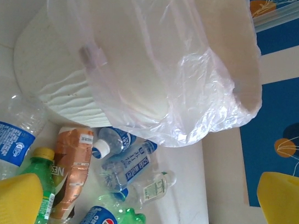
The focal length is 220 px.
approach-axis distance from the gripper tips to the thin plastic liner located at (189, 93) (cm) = 8
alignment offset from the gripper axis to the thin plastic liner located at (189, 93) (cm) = right by 3, up by 1
